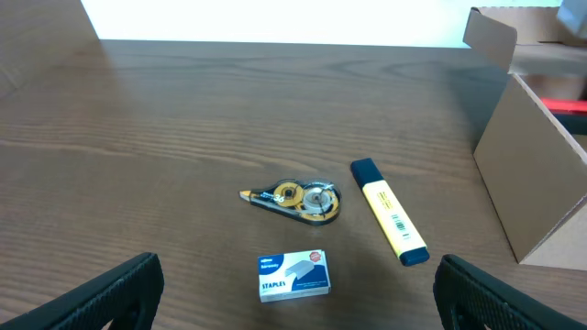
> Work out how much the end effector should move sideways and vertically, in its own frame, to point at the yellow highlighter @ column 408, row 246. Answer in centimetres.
9.1 right and 9.1 down
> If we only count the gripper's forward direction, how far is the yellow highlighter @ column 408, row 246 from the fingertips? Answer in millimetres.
116
